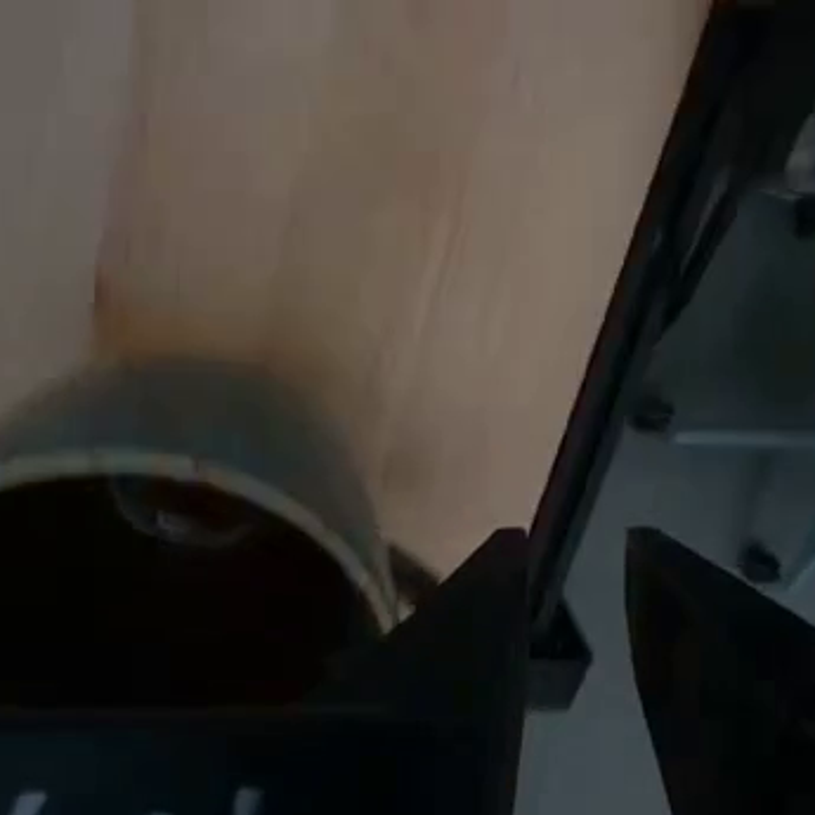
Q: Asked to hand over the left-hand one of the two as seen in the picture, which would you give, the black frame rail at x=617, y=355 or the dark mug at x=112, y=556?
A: the dark mug
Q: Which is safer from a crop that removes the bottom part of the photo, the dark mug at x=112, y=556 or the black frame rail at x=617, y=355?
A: the black frame rail
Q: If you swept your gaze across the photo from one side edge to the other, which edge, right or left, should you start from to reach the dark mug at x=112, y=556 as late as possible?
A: right
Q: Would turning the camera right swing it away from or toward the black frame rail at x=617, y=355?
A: toward
